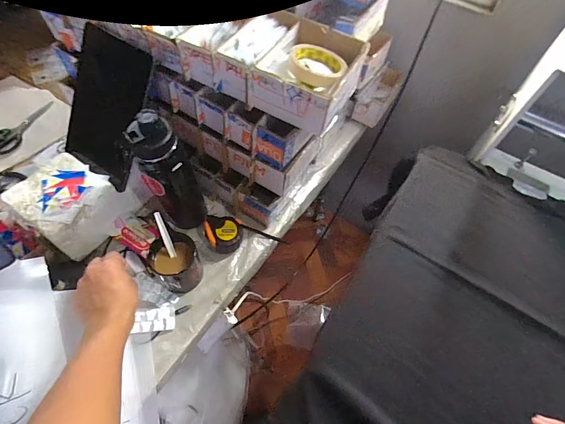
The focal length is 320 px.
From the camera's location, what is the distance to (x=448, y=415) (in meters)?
0.423

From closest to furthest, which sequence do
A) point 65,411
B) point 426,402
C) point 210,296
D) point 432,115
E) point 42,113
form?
point 65,411 < point 426,402 < point 210,296 < point 42,113 < point 432,115

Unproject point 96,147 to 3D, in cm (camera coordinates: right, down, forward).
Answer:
(-36.2, -12.6, 63.2)

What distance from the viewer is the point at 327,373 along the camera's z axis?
0.437 meters

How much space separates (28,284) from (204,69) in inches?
16.26

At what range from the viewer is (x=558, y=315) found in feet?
1.571

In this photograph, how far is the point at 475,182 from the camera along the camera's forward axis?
621 millimetres

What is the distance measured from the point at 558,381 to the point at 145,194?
2.588 ft

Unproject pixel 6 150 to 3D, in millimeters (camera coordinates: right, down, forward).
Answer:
(-654, -146, 767)

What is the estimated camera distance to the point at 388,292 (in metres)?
0.491

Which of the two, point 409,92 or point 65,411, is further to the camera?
point 409,92

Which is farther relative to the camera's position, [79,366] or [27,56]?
[27,56]

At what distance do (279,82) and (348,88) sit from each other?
126 mm

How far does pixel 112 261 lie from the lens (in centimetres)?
47.3

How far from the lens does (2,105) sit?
0.829m

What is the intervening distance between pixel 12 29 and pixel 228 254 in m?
1.042

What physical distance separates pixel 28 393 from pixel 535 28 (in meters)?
1.231

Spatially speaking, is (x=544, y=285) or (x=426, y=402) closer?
(x=426, y=402)

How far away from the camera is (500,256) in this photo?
53.9 centimetres

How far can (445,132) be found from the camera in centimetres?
100.4

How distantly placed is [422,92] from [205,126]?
0.727m

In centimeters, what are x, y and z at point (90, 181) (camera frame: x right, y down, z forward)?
(-35.4, -5.7, 59.7)

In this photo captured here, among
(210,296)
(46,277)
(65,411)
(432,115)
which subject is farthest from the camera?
(432,115)
